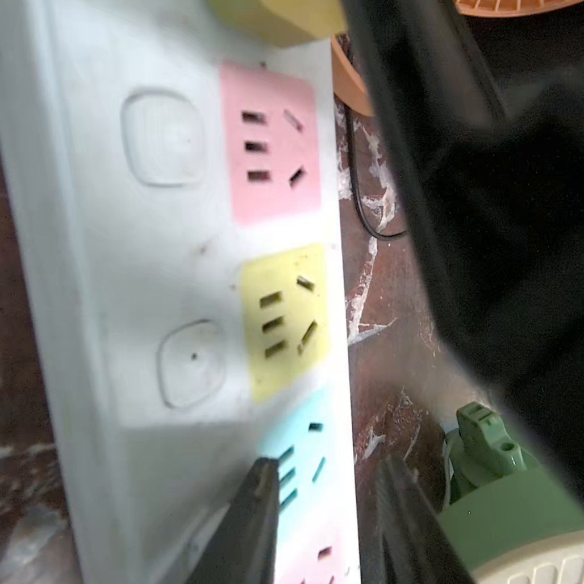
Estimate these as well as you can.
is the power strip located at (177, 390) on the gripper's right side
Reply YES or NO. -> NO
